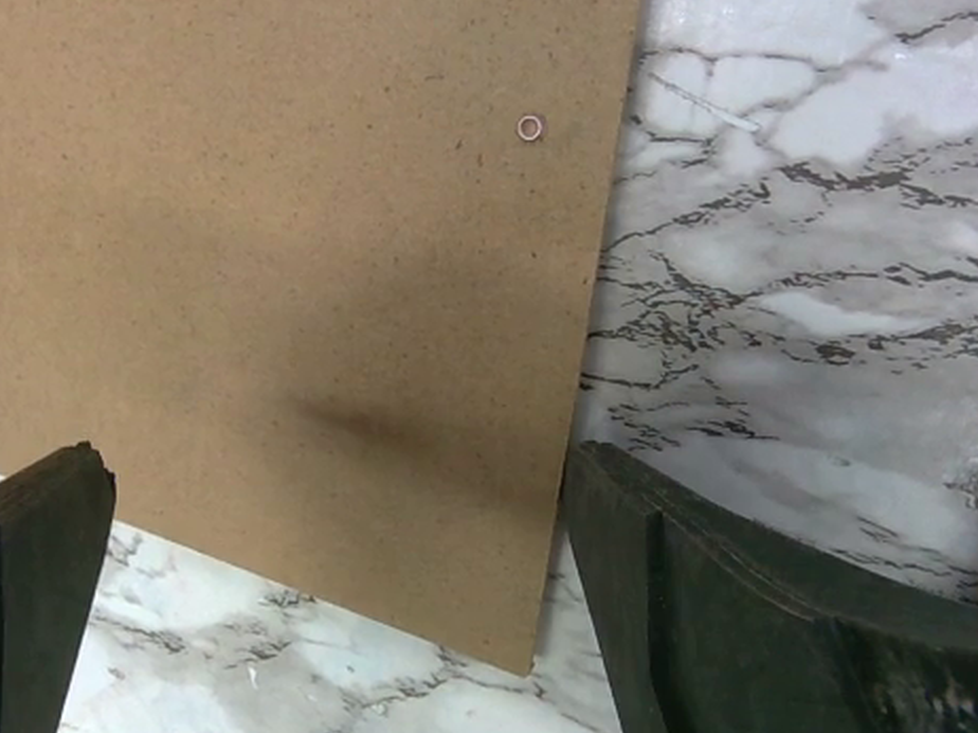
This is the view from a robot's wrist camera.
### How far does the TCP still need to travel forward to reach the level of the brown board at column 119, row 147?
6.5 cm.

### The brown board on the left side of the tool? Yes or no?
Yes.

